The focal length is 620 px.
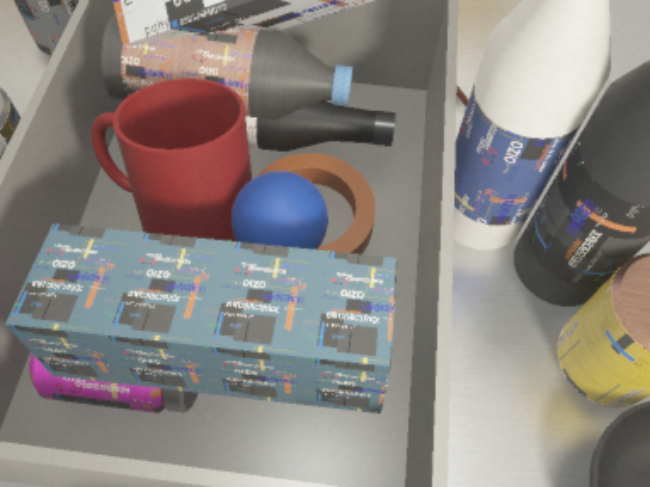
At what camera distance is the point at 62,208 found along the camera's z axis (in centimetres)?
49.0

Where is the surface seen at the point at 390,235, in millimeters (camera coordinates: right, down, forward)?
(55, -7, 523)

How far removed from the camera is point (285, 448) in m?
0.44

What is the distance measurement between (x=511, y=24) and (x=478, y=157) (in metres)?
0.10

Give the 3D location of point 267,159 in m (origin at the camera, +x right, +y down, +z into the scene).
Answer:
(-0.052, -0.076, 0.560)

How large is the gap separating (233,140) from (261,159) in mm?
157

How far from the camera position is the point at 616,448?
43.3 centimetres

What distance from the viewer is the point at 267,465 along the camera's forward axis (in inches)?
17.12

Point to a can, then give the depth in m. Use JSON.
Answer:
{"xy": [645, 329], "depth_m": 0.372}

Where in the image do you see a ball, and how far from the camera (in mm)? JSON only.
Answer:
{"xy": [279, 211], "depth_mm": 397}

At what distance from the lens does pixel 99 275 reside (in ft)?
1.16

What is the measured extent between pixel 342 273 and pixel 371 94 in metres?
0.29

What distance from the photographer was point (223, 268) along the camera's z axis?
1.170 feet

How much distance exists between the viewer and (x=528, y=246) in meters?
0.48

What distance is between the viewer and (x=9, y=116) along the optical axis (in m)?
0.55
